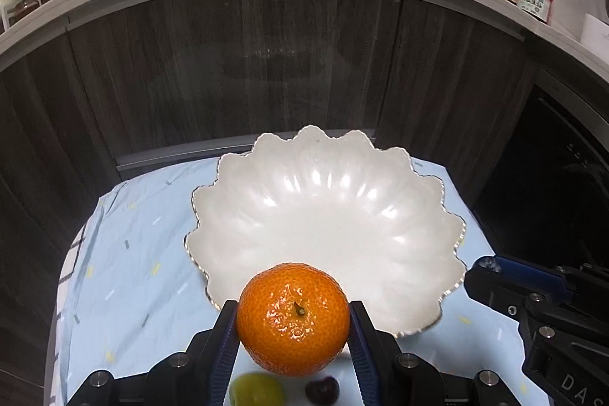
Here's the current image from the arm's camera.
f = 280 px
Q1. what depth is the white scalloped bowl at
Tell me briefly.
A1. Roughly 35.9 cm.

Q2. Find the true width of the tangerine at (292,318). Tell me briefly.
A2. 4.4 cm, roughly.

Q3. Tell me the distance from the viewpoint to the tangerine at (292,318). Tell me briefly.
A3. Looks like 9.6 cm.

